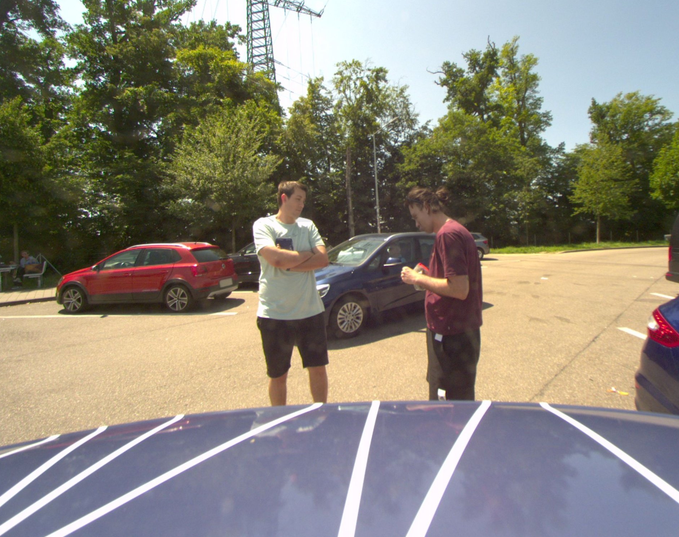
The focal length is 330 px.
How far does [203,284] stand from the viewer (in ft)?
24.5

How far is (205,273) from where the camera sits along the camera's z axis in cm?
747

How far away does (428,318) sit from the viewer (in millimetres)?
1719

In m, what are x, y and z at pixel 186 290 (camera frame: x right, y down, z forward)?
(-3.07, 0.41, 7.25)

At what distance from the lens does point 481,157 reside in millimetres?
25395

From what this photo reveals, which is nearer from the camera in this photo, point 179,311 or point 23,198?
point 179,311

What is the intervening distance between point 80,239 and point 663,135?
196 feet

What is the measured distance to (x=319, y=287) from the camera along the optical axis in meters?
2.36

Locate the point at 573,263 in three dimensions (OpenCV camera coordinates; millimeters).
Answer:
(10814, -181, 13881)

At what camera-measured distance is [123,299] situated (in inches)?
299

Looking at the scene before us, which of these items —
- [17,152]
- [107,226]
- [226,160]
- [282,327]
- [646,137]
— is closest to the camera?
[282,327]

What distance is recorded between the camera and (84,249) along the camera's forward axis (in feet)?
68.2

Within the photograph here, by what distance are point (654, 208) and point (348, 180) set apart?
35.5 m

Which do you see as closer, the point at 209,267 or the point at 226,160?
the point at 209,267

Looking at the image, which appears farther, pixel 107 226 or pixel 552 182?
pixel 552 182

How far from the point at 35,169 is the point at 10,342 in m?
9.96

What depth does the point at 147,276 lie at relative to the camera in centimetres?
748

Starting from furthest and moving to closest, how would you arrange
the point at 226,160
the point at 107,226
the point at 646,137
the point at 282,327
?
the point at 646,137 > the point at 107,226 > the point at 226,160 > the point at 282,327

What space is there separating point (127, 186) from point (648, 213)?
159 ft

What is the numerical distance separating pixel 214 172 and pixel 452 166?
675 inches

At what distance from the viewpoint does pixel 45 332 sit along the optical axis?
708 centimetres

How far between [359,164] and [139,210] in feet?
53.7

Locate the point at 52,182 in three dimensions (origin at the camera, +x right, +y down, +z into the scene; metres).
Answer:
(-10.79, -3.36, 13.65)
